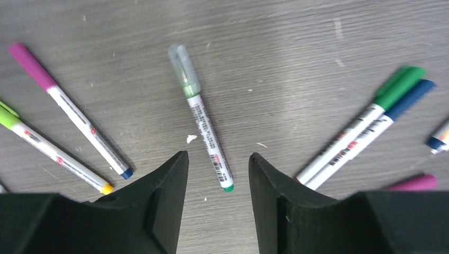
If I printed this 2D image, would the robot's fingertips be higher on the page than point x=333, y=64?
No.
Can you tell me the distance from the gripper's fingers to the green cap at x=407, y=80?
0.167 metres.
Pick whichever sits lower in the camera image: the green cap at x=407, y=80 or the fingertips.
The fingertips.
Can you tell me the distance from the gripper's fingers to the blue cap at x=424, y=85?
0.180 metres.
